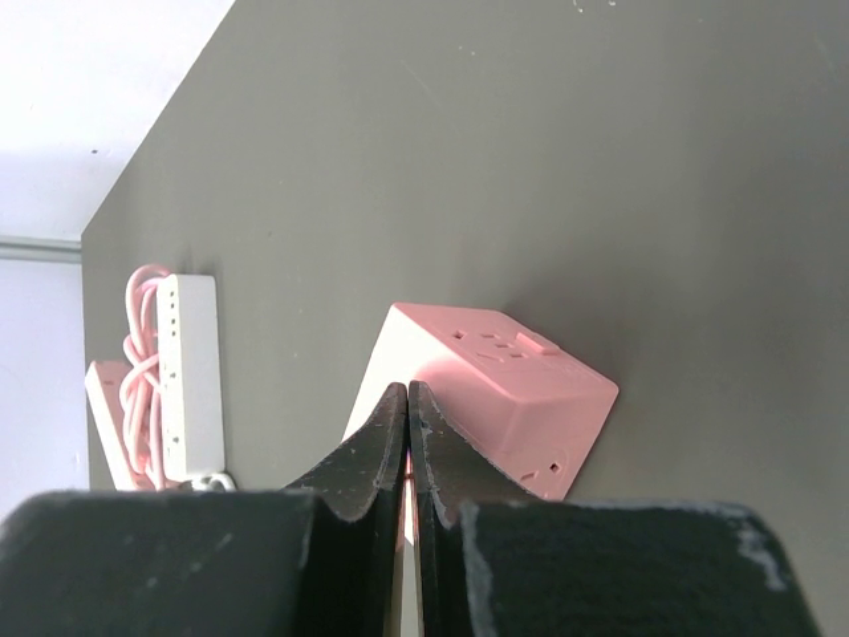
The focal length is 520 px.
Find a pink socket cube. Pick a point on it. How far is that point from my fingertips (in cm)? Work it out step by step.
Where the fingertips would meet: at (411, 393), depth ≈ 14.9 cm
Pink socket cube: at (532, 408), depth ≈ 13.4 cm
Ahead = object depth - fingertip depth = 13.4 - 14.9 = -1.5 cm
Right of the fingertips ≈ 3.2 cm
Down from the fingertips ≈ 0.2 cm
Distance = √(ahead² + right² + down²) = √((-1.5)² + 3.2² + 0.2²) = 3.5 cm
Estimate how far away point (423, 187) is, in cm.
24.1
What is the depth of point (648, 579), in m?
0.031
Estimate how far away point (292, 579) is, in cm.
3.0
